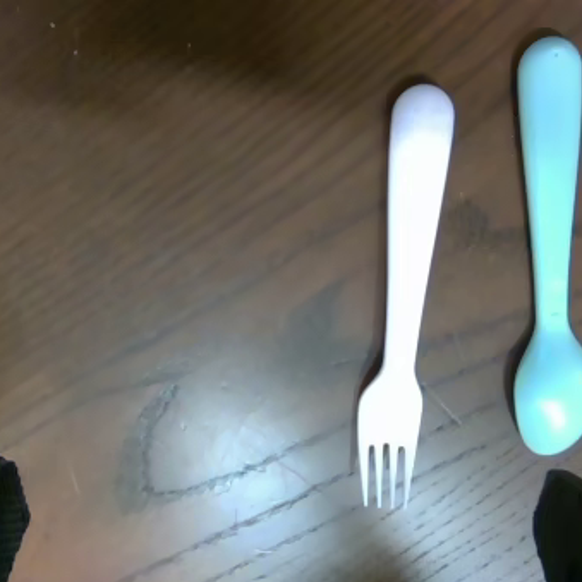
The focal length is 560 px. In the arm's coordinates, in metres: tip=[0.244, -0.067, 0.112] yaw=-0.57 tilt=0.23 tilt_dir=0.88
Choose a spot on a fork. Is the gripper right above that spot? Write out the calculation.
Fork: at (423, 117)
Spot straight below the gripper: (263, 333)
Error right in the image ≈ 0.055 m
Error up in the image ≈ 0.079 m
Image right, in the arm's axes = (cos(yaw), sin(yaw)) = (cos(-0.57), sin(-0.57)) = (0.842, -0.540)
Image up, in the arm's axes = (-sin(yaw), cos(yaw)) = (0.540, 0.842)
Move = error right × image right + error up × image up = 0.055 × (0.842, -0.540) + 0.079 × (0.540, 0.842) = (0.089, 0.037) m
Goal = tip + move = (0.244, -0.067) + (0.089, 0.037) = (0.333, -0.030) m
Length of the move = √(0.089² + 0.037²) = 0.096 m
Lined up (within 0.02 m)? 0.096 ≥ 0.02, so no
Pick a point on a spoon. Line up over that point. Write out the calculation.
Spoon: at (557, 387)
Spot straight below the gripper: (263, 333)
Error right in the image ≈ 0.113 m
Error up in the image ≈ -0.018 m
Image right, in the arm's axes = (cos(yaw), sin(yaw)) = (cos(-0.57), sin(-0.57)) = (0.842, -0.540)
Image up, in the arm's axes = (-sin(yaw), cos(yaw)) = (0.540, 0.842)
Move = error right × image right + error up × image up = 0.113 × (0.842, -0.540) + (-0.018) × (0.540, 0.842) = (0.085, -0.076) m
Goal = tip + move = (0.244, -0.067) + (0.085, -0.076) = (0.329, -0.143) m
Length of the move = √(0.085² + (-0.076)²) = 0.114 m
Lined up to begin with (within 0.02 m)? 0.114 ≥ 0.02, so no
